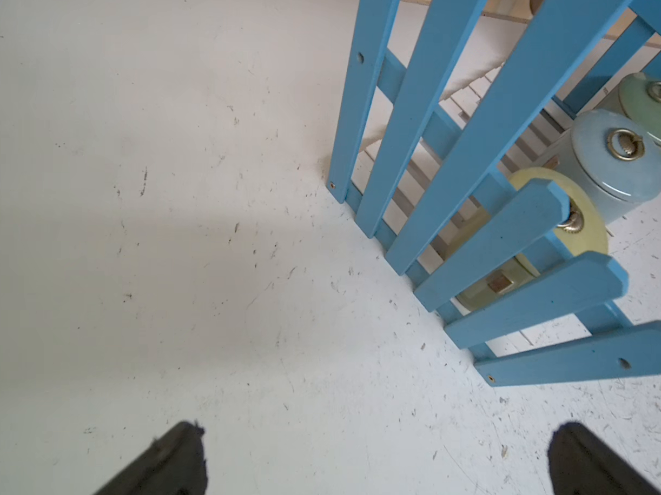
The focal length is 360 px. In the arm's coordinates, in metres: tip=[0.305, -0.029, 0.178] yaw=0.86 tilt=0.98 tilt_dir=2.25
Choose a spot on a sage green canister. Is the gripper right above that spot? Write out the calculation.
Sage green canister: pixel (643, 98)
Going straight down, the gripper lands at: (316, 440)
Gap right in the image ≈ 0.242 m
Gap up in the image ≈ 0.234 m
Image right, in the arm's axes = (cos(yaw), sin(yaw)) = (cos(0.86), sin(0.86)) = (0.652, 0.758)
Image up, in the arm's axes = (-sin(yaw), cos(yaw)) = (-0.758, 0.652)
Move = gap right · image right + gap up · image up = 0.242 · (0.652, 0.758) + 0.234 · (-0.758, 0.652) = (-0.020, 0.336) m
New position = tip + move = (0.305, -0.029) + (-0.020, 0.336) = (0.285, 0.307) m
Length of the move = √((-0.020)² + 0.336²) = 0.337 m
Lined up (within 0.02 m)? 0.337 ≥ 0.02, so no
